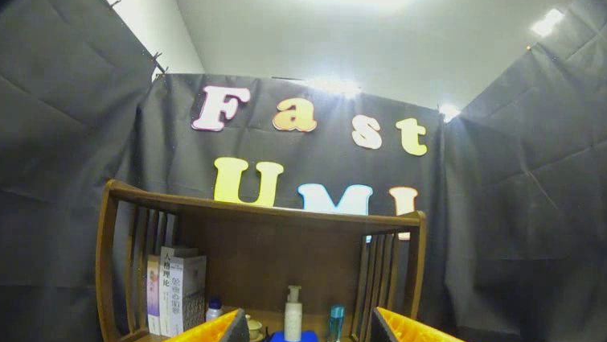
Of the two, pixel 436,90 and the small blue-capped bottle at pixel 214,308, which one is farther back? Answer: pixel 436,90
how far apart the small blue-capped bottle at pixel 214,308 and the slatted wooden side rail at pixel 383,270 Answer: 16.3 inches
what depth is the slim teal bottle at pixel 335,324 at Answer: 21.7 inches
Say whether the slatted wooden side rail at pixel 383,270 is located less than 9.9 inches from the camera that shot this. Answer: no
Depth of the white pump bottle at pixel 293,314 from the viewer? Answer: 22.2 inches
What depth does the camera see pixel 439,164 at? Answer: 54.0 inches
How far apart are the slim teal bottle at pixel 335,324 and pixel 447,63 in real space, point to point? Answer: 109.2 inches
